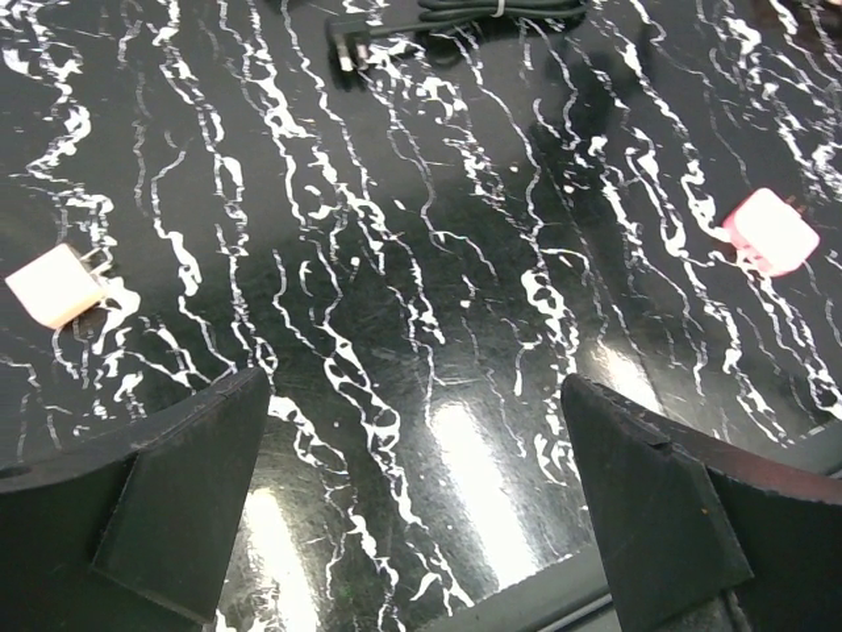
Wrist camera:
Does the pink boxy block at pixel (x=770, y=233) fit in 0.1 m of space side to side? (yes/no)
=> Yes.
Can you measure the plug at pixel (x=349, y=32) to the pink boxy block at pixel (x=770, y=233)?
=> Roughly 38 cm.
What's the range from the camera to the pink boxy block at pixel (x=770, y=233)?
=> Roughly 42 cm.
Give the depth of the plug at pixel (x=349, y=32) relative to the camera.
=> Roughly 41 cm.
